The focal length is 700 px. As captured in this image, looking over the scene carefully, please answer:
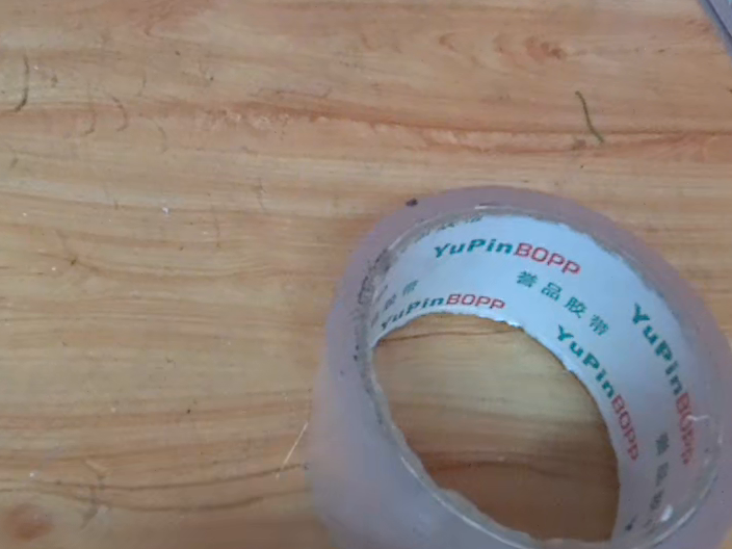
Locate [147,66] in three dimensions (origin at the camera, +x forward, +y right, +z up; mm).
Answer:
(259, -83, 73)

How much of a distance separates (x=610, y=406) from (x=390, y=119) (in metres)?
0.126

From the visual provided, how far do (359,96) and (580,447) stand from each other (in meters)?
0.145

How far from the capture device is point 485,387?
20.1cm

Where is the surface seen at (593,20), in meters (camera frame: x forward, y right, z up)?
(0.329, 0.102, 0.108)

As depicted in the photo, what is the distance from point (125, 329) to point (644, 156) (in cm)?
20.1

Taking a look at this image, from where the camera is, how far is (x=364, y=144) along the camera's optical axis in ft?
0.833

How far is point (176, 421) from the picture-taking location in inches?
7.08

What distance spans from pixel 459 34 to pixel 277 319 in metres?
0.163

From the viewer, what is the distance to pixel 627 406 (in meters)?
0.189

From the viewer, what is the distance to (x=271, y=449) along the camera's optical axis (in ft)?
0.592

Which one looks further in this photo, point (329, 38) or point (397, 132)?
point (329, 38)

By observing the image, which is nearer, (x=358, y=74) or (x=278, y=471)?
(x=278, y=471)

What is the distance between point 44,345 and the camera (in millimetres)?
185

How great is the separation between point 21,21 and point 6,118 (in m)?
0.052

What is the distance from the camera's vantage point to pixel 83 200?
0.217 metres

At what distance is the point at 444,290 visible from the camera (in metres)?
0.200

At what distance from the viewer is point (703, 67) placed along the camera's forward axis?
1.044 ft

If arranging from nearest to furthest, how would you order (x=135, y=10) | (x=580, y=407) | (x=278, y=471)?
(x=278, y=471) → (x=580, y=407) → (x=135, y=10)

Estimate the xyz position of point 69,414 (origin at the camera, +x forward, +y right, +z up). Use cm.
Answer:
(17.6, -7.8, -3.4)

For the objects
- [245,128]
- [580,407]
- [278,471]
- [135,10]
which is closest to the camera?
[278,471]

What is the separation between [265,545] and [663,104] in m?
0.235
